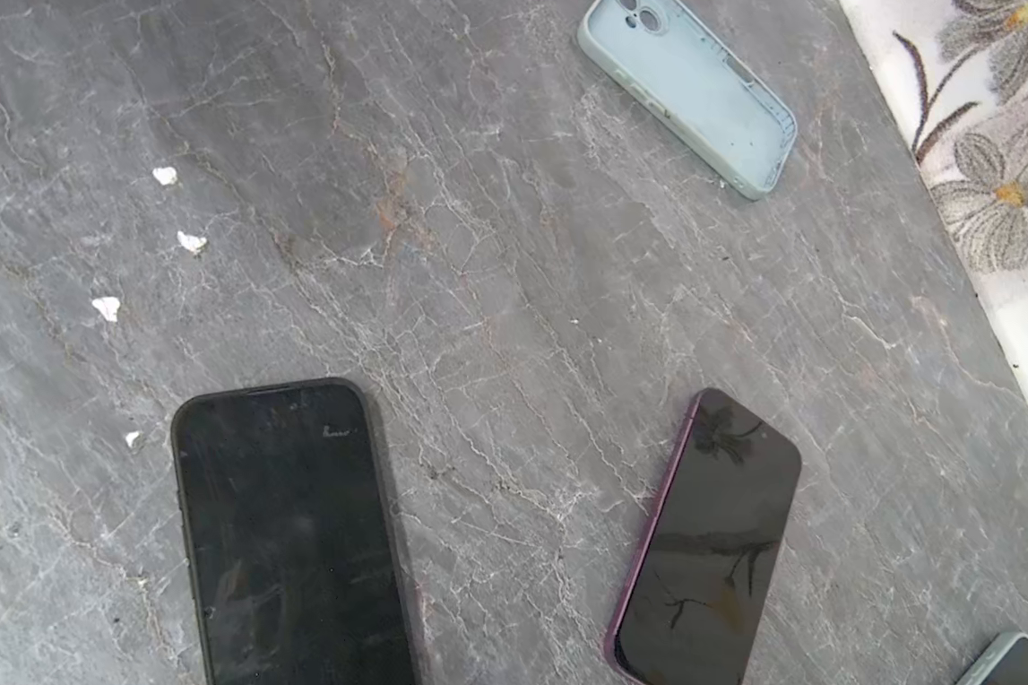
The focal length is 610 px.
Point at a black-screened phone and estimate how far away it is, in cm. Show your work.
Location: (293, 565)
Edge pixels: (199, 623), (400, 592)
Size in pixels = √((400 - 199)² + (623 - 592)²) = 203 px
True size ≈ 7.3 cm
Depth = focal length · true size / size in pixels = 610 · 7.3 / 203 = 21.9 cm
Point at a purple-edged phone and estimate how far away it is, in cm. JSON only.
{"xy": [681, 636], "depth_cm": 28.2}
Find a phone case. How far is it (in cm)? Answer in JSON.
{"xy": [645, 38], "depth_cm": 37.4}
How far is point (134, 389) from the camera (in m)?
0.234
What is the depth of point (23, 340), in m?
0.223
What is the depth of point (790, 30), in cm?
43.6
